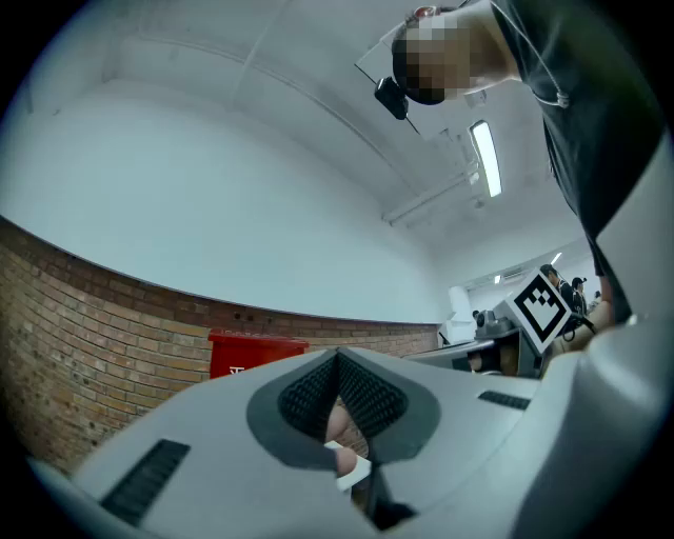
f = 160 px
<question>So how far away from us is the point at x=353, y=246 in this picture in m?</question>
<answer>1.44 m</answer>
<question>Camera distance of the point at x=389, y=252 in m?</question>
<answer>1.88 m</answer>
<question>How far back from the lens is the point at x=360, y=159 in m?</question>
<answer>1.69 m</answer>
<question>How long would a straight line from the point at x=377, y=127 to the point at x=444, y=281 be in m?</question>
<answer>2.81 m</answer>
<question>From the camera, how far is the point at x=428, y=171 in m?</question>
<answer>1.90 m</answer>
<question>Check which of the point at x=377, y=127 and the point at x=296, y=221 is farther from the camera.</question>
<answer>The point at x=377, y=127</answer>
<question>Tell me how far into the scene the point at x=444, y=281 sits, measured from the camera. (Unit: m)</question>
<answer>2.75 m</answer>
